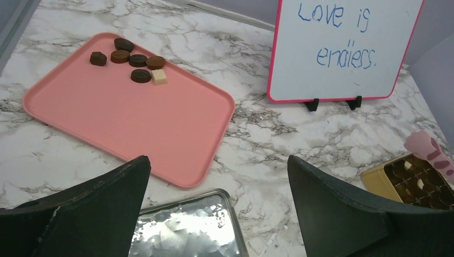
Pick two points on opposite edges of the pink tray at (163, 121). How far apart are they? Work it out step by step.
Actual size ≈ 30.8 cm
Opposite edges: (56, 67), (218, 145)
Size in pixels = √((218 - 56)² + (145 - 67)²) = 180 px
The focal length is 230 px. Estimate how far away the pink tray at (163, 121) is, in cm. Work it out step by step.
Depth = focal length · actual size / size in pixels = 230 · 30.8 / 180 = 39.4 cm
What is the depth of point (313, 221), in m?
0.105
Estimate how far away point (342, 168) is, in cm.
51.4
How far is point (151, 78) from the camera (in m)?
0.448
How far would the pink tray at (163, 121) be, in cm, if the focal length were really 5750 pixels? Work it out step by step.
Depth = focal length · actual size / size in pixels = 5750 · 30.8 / 180 = 983.9 cm
